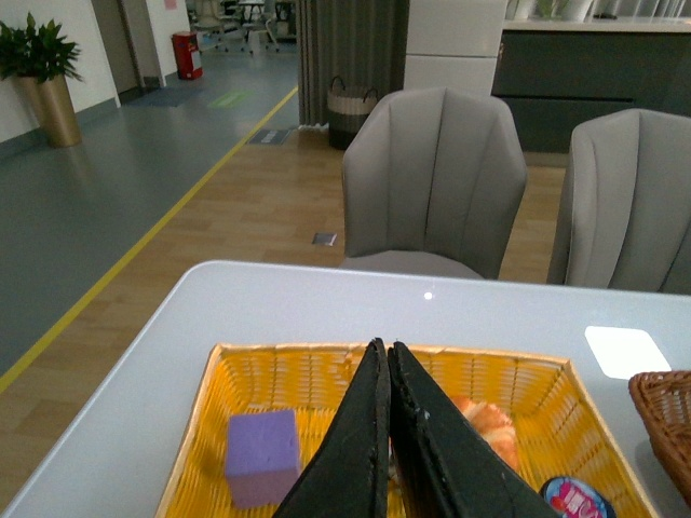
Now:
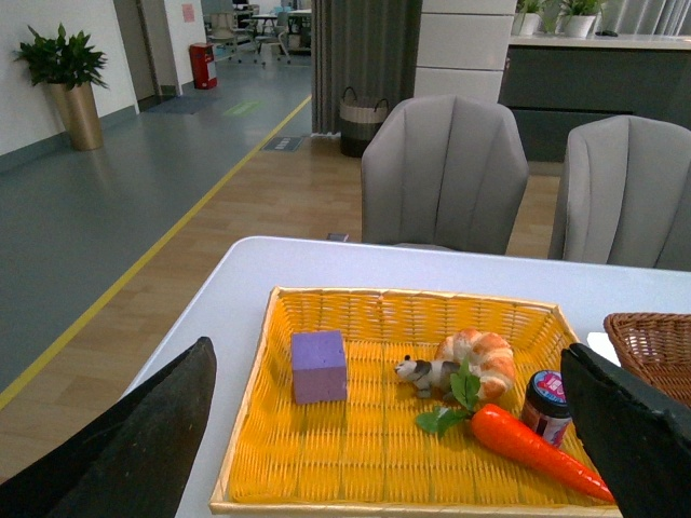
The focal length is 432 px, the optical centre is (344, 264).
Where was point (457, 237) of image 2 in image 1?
[449, 248]
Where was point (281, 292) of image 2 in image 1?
[224, 352]
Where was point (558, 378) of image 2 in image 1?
[579, 490]
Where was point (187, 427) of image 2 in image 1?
on the gripper
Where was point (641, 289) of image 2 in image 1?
[664, 321]
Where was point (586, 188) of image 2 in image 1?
[594, 194]
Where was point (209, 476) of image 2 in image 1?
out of view
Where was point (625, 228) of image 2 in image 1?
[637, 237]
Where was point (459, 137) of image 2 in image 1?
[449, 137]
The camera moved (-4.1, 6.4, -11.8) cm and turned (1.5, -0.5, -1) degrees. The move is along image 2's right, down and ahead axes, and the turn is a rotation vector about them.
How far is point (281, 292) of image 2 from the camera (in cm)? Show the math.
Same point in image 1: (224, 352)
Lens distortion: small
Corrected for the turn = (224, 352) rotated by (-1.5, 0.5, 1) degrees = (226, 362)
Disparity in y = 362 - 292 = 70 px
Pixels from centre = 362 - 264 = 98 px
Depth = (focal length × move down - pixels from centre × move ahead) / disparity = (432 × 6.4 - 98 × (-11.8)) / 70 = (2764.8 - (-1156.4)) / 70 = 3921.2 / 70 = 56.0 cm
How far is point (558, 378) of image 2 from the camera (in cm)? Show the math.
Same point in image 1: (579, 490)
Lens distortion: small
Corrected for the turn = (579, 490) rotated by (-1.5, 0.5, 1) degrees = (583, 510)
Disparity in y = 510 - 378 = 132 px
Pixels from centre = 510 - 264 = 246 px
Depth = (focal length × move down - pixels from centre × move ahead) / disparity = (432 × 6.4 - 246 × (-11.8)) / 132 = (2764.8 - (-2902.8)) / 132 = 5667.6 / 132 = 42.9 cm
